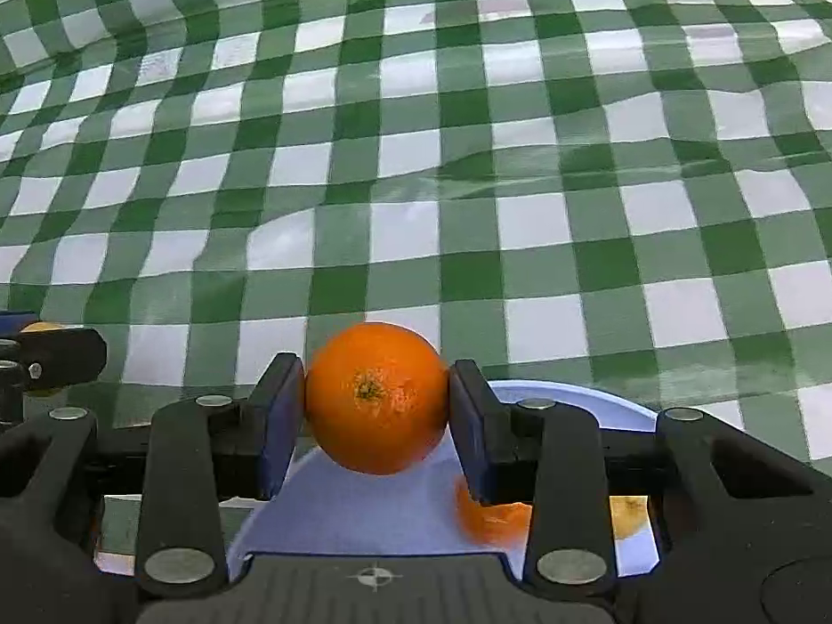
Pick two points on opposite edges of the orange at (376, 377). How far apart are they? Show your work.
True span: about 3.3 cm
Opposite edges: (376, 322), (376, 474)
Span in pixels = 474 - 322 = 152 px
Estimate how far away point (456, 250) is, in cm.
30.5
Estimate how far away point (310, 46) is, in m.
0.42
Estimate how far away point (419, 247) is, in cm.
31.0
